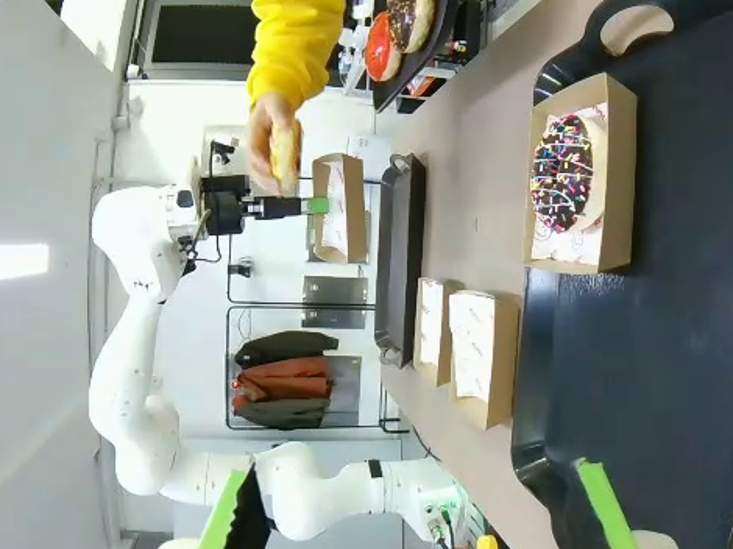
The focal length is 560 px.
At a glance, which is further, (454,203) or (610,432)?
(454,203)

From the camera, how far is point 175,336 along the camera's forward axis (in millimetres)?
4300

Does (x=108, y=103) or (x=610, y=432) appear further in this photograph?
(x=108, y=103)

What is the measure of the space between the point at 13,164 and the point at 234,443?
2.787 meters

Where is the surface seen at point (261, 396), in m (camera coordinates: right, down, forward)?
(-0.826, 0.941, 4.281)

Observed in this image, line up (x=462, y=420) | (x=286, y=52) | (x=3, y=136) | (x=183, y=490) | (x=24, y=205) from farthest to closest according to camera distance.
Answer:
1. (x=24, y=205)
2. (x=3, y=136)
3. (x=183, y=490)
4. (x=462, y=420)
5. (x=286, y=52)

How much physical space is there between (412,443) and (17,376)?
292.6 centimetres

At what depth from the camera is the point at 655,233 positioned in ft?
1.153

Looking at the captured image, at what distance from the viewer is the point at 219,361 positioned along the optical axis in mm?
4360

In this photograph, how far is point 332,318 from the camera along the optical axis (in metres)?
4.521

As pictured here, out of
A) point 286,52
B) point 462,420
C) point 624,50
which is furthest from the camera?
point 462,420

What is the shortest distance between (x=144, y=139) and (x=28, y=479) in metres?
2.693

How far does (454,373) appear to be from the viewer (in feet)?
2.294

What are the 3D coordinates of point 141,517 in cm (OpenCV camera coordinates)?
(-202.3, 208.9, 440.1)

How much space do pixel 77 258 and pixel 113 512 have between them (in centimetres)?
215.4

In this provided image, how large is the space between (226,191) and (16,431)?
2.803 m

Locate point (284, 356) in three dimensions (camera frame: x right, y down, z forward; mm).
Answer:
(-640, 629, 4333)

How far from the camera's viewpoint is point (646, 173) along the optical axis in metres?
0.362

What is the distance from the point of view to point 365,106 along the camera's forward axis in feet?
14.416

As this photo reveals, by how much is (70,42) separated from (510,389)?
3.648 m

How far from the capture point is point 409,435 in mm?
4405

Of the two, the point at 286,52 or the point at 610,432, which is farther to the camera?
the point at 286,52

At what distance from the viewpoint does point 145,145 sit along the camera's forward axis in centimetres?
422.7
